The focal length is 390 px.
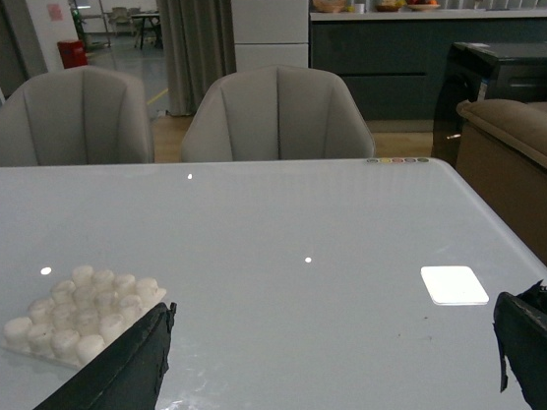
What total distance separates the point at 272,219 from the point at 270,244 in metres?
0.076

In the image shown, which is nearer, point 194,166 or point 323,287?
point 323,287

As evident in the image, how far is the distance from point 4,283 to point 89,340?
23.5 centimetres

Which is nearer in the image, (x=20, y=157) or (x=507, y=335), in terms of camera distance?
(x=507, y=335)

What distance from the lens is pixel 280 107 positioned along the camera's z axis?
1017mm

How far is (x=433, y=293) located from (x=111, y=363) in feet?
1.573

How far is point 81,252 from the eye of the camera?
0.600 meters

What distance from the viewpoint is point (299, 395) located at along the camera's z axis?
0.367 metres

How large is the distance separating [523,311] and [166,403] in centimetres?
36.0

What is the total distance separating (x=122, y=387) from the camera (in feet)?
0.246

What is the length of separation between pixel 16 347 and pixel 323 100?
0.811 metres

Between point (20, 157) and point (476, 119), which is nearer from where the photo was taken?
point (20, 157)

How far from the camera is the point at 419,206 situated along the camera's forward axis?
0.685m

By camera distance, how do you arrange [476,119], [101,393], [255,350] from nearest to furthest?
[101,393] → [255,350] → [476,119]

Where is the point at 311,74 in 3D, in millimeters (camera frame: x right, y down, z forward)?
(98, -335, 1012)

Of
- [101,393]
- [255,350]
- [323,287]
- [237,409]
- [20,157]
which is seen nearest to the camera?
[101,393]

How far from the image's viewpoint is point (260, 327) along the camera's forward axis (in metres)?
0.447

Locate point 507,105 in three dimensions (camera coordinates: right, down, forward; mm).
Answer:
(844, -359, 1392)

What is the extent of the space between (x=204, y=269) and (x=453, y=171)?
1.844 ft

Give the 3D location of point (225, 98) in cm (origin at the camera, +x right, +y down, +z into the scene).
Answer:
(-12.0, -26.9, 100.5)

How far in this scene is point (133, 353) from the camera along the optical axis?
0.079m

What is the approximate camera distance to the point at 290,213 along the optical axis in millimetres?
681

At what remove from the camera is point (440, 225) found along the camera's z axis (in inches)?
24.77
